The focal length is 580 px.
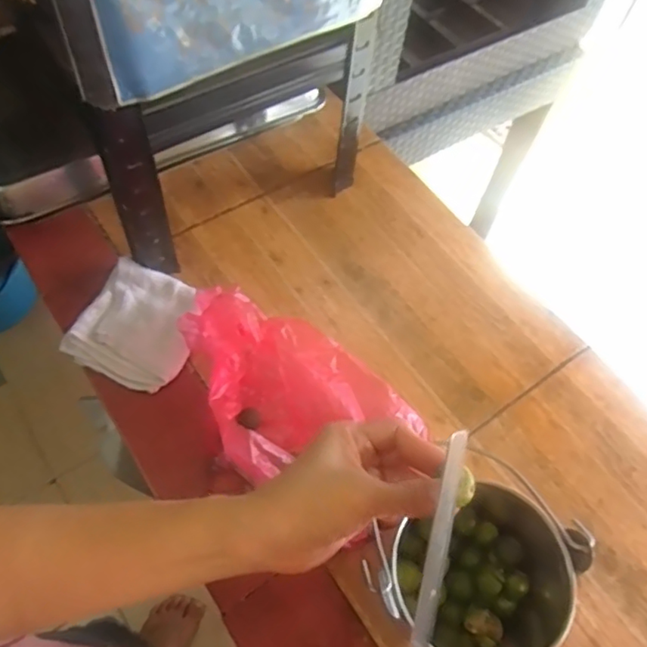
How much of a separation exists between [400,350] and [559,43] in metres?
0.798

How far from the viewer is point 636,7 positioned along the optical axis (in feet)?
5.219

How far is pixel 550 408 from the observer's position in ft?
2.095

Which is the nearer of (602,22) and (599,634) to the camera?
(599,634)

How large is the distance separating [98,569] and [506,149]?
1305 mm

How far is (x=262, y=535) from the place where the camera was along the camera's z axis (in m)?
0.325

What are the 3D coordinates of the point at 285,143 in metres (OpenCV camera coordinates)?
(-0.054, -0.252, 0.810)

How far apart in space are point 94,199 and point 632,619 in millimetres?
725

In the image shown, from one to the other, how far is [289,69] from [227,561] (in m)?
0.459

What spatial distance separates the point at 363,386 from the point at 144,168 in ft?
0.995

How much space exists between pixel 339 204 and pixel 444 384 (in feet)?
0.920

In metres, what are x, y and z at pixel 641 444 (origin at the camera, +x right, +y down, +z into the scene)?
(0.344, 0.131, 0.624)

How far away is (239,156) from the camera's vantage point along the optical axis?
0.799m

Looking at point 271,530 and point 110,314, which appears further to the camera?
point 110,314

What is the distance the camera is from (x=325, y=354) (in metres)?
0.591

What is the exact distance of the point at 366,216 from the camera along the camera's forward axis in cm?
76.3

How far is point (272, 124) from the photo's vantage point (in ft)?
2.692

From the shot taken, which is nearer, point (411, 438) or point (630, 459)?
point (411, 438)

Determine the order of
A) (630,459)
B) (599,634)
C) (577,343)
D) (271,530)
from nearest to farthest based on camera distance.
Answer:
(271,530) → (599,634) → (630,459) → (577,343)

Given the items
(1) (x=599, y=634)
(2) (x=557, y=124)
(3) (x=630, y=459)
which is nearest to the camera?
(1) (x=599, y=634)

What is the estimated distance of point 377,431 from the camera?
1.219 feet

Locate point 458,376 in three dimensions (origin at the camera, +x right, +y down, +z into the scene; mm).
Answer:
(153, 60, 655)

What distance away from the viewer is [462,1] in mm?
1164
